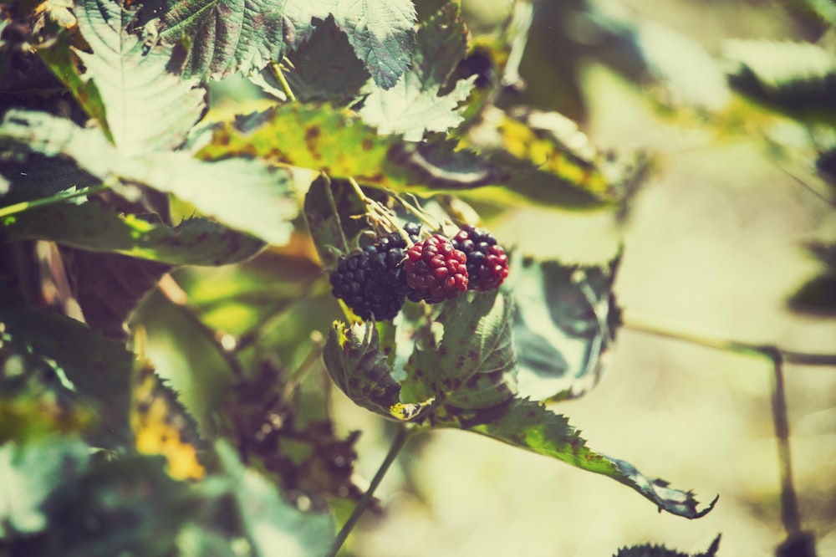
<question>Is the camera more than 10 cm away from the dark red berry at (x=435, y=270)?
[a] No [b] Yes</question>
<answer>[b] Yes</answer>
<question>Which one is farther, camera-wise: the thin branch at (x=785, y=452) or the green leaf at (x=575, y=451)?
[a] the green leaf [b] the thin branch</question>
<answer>[b] the thin branch</answer>
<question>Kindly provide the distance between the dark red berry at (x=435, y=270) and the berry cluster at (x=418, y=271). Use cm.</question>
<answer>0.4 cm</answer>
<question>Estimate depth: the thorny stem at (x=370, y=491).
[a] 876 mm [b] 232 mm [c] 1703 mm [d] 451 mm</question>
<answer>[b] 232 mm</answer>
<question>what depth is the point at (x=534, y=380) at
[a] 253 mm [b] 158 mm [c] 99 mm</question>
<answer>[a] 253 mm</answer>
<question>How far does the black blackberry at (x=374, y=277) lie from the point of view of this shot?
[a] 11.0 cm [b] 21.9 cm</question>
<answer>[b] 21.9 cm</answer>
